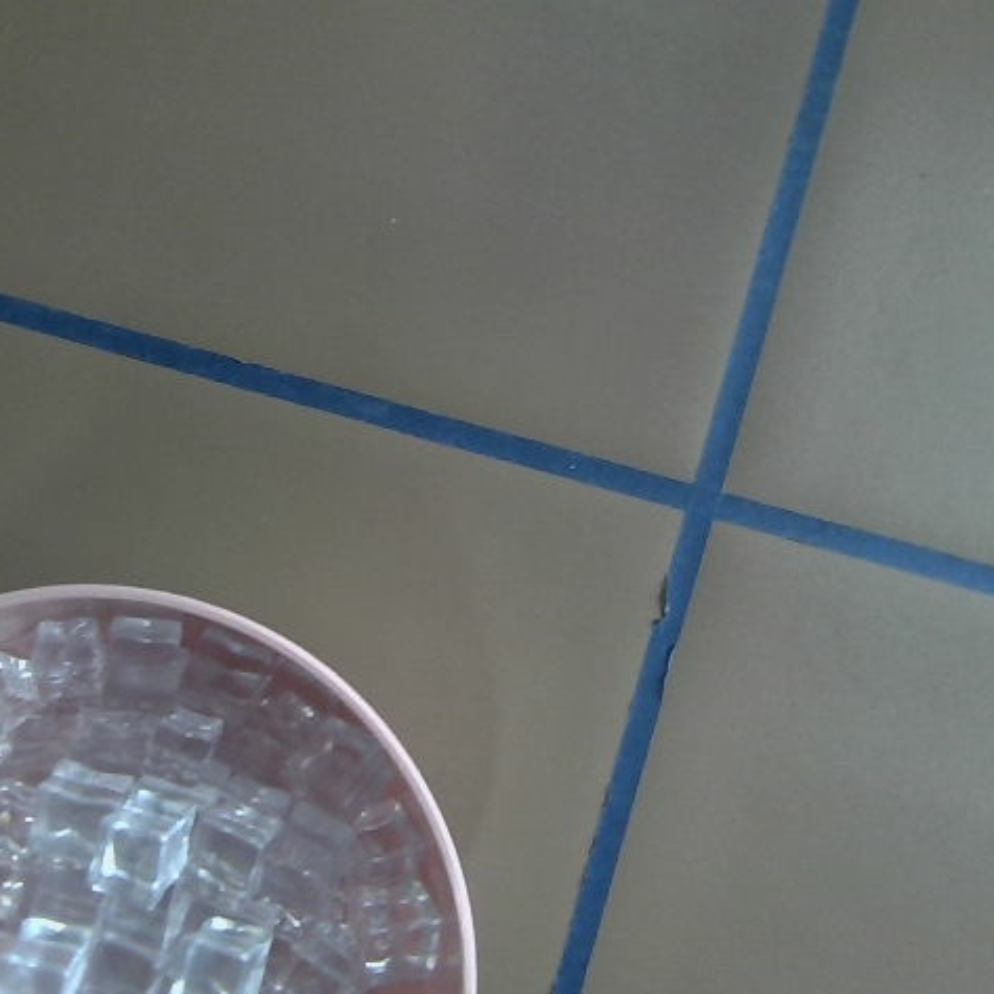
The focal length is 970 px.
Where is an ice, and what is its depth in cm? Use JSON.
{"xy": [80, 793], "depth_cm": 30.5}
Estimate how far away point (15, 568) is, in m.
0.364
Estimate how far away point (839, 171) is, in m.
0.339
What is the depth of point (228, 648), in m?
0.302
